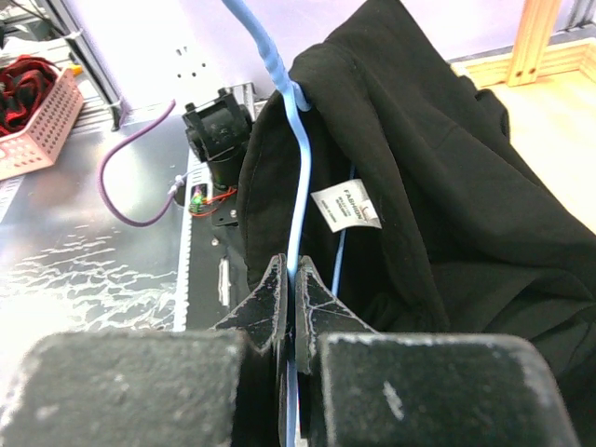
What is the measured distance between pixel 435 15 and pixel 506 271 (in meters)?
0.708

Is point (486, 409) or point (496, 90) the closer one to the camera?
point (486, 409)

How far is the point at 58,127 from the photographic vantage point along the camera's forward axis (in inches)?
29.32

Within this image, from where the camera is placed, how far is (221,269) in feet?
1.585

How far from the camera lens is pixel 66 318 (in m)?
0.471

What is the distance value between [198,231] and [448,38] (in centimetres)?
68.3

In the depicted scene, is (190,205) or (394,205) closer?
(394,205)

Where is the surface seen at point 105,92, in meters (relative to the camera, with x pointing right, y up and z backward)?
(-0.403, 0.277, -0.756)

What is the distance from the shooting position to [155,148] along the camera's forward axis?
0.695 m

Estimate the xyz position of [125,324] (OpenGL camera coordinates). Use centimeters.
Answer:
(-21.6, -12.5, -45.2)

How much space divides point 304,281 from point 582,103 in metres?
0.676

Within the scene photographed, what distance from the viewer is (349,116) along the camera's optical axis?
0.140m

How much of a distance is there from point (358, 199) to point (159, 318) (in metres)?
0.376

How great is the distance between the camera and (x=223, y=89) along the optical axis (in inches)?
18.18

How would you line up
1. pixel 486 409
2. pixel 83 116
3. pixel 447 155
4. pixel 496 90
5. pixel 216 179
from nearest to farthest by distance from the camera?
pixel 486 409
pixel 447 155
pixel 216 179
pixel 496 90
pixel 83 116

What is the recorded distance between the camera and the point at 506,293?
236 millimetres

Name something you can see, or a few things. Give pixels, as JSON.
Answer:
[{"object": "wire", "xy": [302, 178]}]

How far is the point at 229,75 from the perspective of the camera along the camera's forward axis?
789mm
